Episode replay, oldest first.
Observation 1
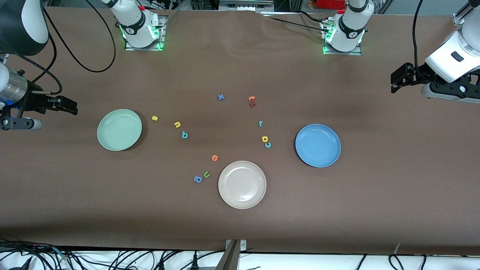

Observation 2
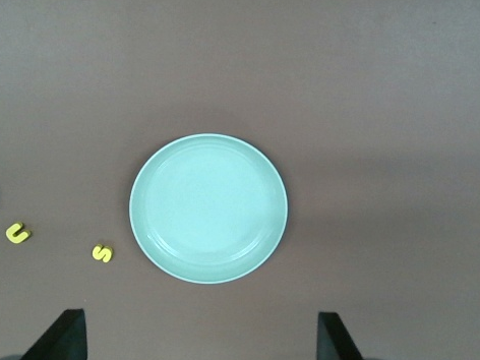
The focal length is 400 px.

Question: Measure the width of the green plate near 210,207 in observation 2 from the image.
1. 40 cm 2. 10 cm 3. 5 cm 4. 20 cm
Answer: 4. 20 cm

